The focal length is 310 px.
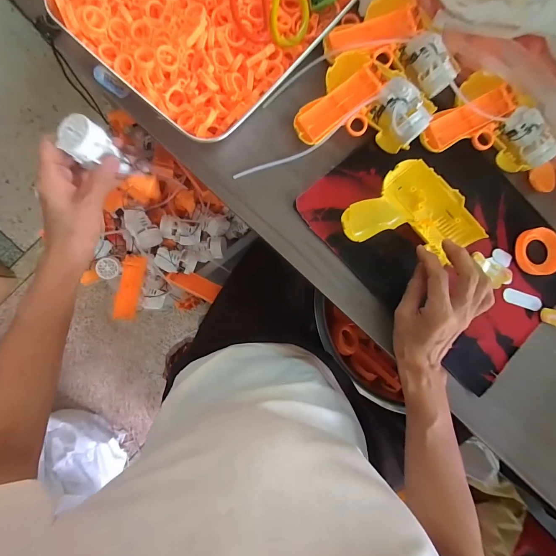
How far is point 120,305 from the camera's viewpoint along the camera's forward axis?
0.52 meters

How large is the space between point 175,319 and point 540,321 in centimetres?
95.8

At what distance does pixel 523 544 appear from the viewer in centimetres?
109.2

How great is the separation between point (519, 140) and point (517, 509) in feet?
3.50

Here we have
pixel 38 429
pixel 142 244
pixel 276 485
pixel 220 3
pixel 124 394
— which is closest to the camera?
pixel 276 485

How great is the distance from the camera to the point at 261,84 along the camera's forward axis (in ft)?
1.12

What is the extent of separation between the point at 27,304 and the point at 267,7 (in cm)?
39.4

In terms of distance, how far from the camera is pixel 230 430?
222 mm

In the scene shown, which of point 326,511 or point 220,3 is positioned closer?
point 326,511

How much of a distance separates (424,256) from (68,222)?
1.165 feet

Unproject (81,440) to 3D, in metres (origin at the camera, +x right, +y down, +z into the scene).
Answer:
(-0.571, 0.469, 0.913)

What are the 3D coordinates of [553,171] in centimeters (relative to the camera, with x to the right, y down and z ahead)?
(34.6, -13.4, 39.4)

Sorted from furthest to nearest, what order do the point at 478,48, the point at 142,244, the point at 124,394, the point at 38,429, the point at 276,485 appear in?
the point at 124,394 > the point at 142,244 > the point at 478,48 > the point at 38,429 > the point at 276,485

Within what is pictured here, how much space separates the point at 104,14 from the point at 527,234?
545mm

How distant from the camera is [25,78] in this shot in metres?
1.00

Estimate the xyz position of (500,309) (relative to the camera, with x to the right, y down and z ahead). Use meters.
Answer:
(0.273, 0.038, 0.391)

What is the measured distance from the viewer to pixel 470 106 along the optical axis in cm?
37.6

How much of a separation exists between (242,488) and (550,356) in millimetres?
431

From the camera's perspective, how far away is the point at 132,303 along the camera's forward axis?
1.722 feet

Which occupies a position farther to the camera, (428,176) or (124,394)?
(124,394)

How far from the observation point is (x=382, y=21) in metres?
0.37

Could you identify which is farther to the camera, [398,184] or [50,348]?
[398,184]

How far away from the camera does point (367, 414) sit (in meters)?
0.50
